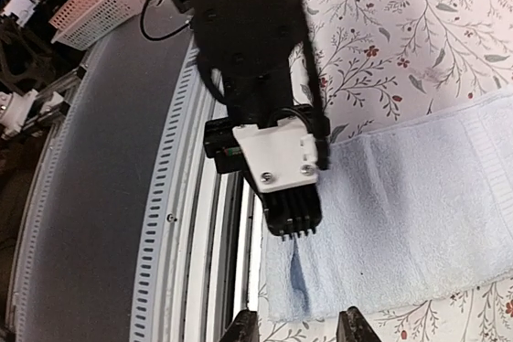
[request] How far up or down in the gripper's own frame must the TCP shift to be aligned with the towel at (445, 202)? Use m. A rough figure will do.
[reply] 0.06 m down
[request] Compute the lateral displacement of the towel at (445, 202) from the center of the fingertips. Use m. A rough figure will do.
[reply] 0.14 m right
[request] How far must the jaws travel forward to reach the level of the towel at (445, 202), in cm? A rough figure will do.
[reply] 16 cm
